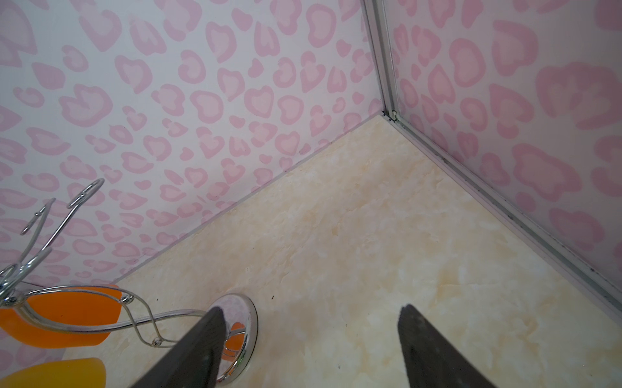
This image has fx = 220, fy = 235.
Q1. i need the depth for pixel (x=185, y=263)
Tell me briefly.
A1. Depth: 61.6 centimeters.

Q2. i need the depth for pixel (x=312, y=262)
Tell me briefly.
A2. Depth: 44.0 centimeters.

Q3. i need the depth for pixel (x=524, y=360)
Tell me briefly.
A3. Depth: 25.2 centimeters.

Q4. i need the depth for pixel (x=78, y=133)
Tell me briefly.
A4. Depth: 47.0 centimeters.

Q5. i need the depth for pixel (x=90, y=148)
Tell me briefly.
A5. Depth: 49.4 centimeters.

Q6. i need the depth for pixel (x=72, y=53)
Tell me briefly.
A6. Depth: 39.4 centimeters.

